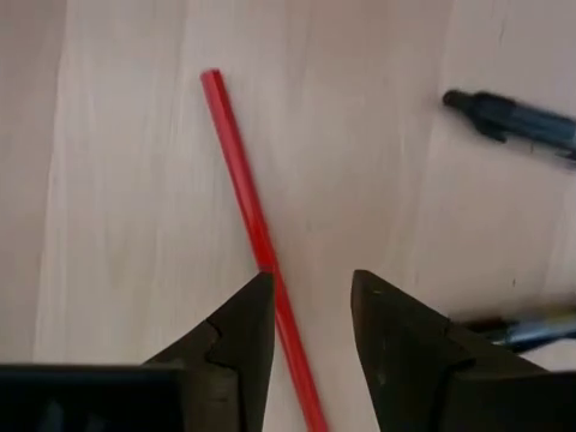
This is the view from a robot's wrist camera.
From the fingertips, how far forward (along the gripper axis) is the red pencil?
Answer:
50mm
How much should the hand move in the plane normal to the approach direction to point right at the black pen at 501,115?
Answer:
66mm to the right, then 44mm up
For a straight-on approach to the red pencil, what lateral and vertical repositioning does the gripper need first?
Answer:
29mm to the left, then 51mm up
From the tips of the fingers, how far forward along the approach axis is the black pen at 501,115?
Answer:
34mm
